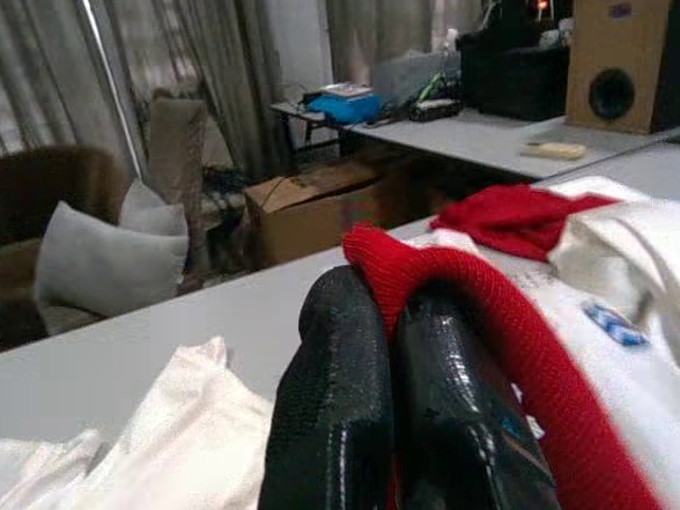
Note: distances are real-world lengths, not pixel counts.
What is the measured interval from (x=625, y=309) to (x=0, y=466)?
0.519 m

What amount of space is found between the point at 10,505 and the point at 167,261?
76.1cm

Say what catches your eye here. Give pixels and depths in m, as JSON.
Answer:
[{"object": "grey cushion", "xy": [104, 264], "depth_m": 1.051}]

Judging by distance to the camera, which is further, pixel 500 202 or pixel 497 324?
pixel 500 202

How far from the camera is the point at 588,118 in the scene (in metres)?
1.058

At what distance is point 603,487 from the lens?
74 mm

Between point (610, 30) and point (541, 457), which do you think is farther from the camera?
point (610, 30)

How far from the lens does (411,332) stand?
0.072m

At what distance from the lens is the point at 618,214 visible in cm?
45.1

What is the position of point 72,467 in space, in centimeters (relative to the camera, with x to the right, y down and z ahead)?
(-21.1, 16.8, 36.8)

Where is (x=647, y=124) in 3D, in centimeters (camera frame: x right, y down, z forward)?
(62.3, -26.5, 94.3)

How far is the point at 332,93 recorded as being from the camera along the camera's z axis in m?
1.432

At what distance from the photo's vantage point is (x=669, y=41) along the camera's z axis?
87.5cm

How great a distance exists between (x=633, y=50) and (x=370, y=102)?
682mm

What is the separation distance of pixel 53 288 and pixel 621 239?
3.837 feet

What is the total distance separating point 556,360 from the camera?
0.078m

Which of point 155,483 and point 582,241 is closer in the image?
point 155,483

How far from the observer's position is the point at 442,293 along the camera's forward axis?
7.9 centimetres
